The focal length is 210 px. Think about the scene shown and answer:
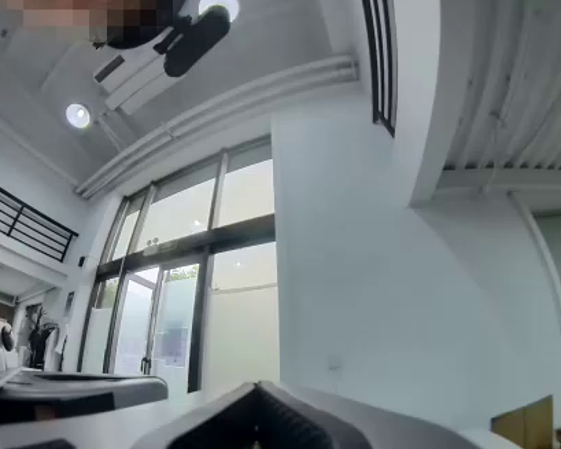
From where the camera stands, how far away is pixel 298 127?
2703 millimetres

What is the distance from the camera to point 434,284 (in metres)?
1.22

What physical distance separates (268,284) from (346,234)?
0.85 m

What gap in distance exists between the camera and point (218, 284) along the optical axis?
6.676 ft

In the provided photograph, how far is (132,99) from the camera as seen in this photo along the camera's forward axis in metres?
2.91

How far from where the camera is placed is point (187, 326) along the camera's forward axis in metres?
1.80

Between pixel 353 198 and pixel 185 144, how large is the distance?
9.576 feet

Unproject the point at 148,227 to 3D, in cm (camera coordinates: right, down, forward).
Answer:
(-206.9, -3.7, 294.7)

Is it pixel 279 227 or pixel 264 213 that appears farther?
pixel 264 213

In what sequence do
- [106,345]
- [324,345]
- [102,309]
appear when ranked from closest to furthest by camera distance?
[324,345] < [106,345] < [102,309]

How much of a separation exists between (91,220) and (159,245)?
8.017ft

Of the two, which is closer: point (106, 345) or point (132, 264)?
point (106, 345)

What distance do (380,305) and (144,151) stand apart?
13.536ft

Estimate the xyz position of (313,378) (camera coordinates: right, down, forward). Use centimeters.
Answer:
(23.2, 95.5, 107.6)

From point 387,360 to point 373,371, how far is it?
0.11 metres

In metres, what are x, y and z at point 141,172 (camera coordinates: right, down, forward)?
(-2.523, -1.084, 3.453)

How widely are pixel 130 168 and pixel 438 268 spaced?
4.76 metres

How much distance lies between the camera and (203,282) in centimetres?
200.9

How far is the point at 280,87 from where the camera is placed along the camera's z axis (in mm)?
2966

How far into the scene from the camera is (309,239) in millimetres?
1688

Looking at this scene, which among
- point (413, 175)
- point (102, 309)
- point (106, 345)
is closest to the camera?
point (413, 175)

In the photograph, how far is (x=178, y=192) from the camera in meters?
3.18
